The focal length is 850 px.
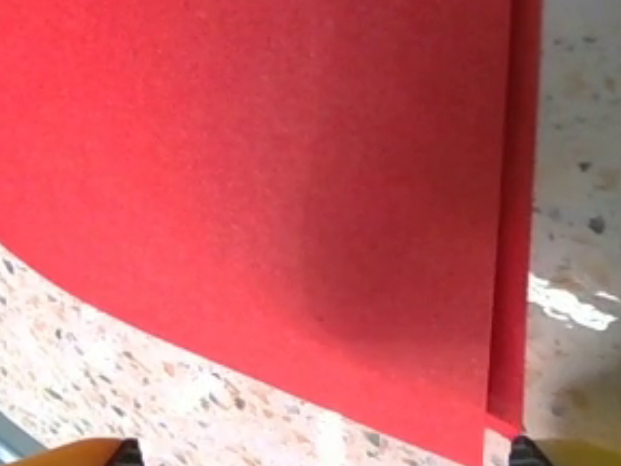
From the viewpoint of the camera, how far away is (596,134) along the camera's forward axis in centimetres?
7.1

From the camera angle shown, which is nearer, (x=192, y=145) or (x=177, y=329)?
(x=192, y=145)

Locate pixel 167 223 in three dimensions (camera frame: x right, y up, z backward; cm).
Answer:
(-2.0, 0.2, -12.0)

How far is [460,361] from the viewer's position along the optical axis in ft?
0.323

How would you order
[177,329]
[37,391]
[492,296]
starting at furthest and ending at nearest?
[37,391] > [177,329] > [492,296]

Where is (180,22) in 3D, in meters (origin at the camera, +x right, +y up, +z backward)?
(-0.015, 0.024, -0.094)

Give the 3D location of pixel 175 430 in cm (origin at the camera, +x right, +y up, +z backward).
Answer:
(-2.5, -3.6, -15.9)

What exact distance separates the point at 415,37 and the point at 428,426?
5.5cm

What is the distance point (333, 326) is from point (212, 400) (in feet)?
0.133

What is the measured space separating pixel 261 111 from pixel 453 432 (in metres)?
0.047

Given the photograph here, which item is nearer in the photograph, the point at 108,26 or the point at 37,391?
the point at 108,26

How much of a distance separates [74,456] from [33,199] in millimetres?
65

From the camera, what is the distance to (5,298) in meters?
0.172

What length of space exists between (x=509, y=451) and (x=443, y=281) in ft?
0.083

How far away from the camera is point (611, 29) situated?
64 millimetres

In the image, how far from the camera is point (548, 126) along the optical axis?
7.3cm

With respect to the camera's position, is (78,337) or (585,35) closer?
(585,35)

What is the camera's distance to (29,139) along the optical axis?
0.129 metres

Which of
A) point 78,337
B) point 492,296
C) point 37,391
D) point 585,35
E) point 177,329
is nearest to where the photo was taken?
point 585,35

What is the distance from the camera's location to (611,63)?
6.6 cm

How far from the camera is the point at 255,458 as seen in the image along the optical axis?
14.6 centimetres

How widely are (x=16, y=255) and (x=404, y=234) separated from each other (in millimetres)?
91

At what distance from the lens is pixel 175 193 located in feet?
0.376
